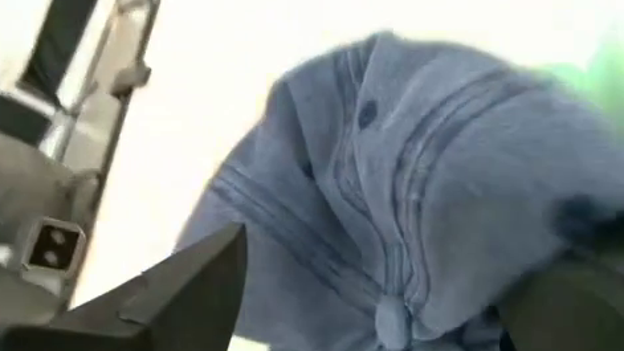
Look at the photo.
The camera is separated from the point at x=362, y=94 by 129 millimetres.
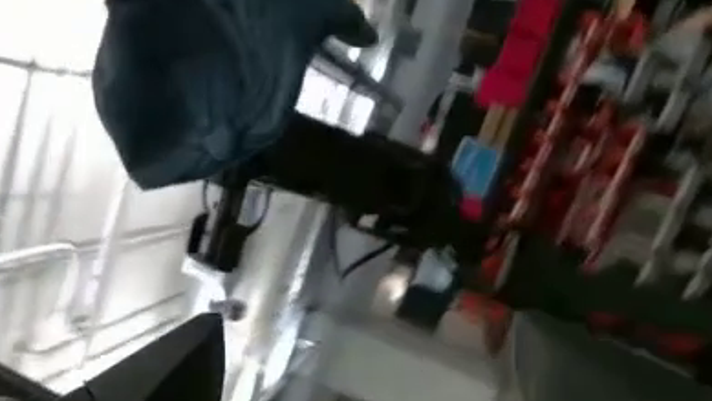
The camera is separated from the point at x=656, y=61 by 2001 millimetres.
